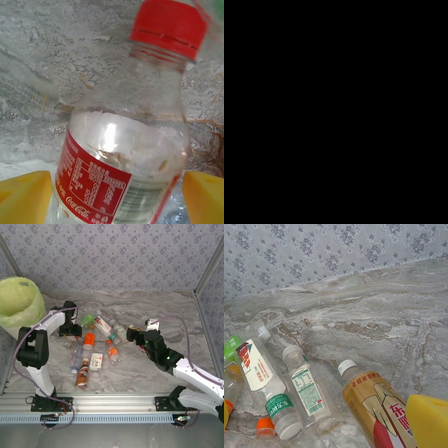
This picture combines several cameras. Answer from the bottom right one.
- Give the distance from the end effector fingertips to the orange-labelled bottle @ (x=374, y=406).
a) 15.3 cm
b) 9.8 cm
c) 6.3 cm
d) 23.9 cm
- a
